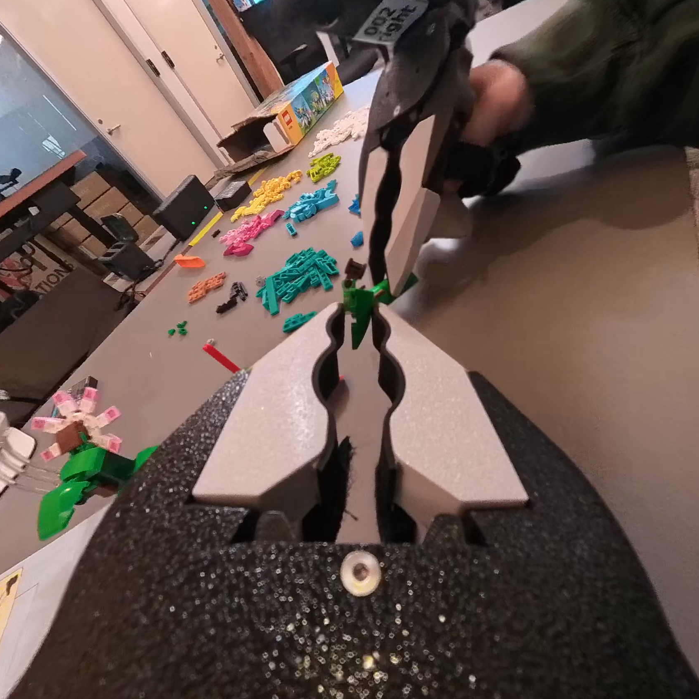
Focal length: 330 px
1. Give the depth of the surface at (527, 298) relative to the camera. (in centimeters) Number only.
19.2
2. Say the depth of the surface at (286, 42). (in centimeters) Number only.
217.5
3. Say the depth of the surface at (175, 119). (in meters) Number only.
3.841
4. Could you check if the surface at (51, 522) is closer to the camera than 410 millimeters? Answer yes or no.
Yes
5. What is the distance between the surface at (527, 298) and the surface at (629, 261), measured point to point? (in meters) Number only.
0.053
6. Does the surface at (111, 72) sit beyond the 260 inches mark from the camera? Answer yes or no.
No
